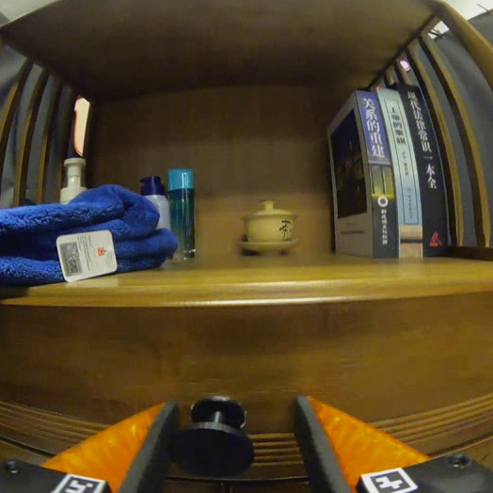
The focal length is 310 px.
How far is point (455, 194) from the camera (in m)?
0.284
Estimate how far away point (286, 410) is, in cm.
15.8
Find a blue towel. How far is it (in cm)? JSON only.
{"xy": [4, 246], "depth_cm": 14.9}
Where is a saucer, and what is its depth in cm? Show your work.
Pixel: (262, 246)
Edge pixels: (241, 247), (295, 245)
Size in pixels = √((295 − 241)² + (247 − 245)²) = 54 px
Real size ≈ 7.8 cm
Distance from the camera = focal length × real size / size in pixels = 310 × 7.8 / 54 = 44.8 cm
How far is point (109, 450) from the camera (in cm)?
9.4
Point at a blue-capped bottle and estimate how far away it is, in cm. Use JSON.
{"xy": [179, 174], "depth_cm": 40.3}
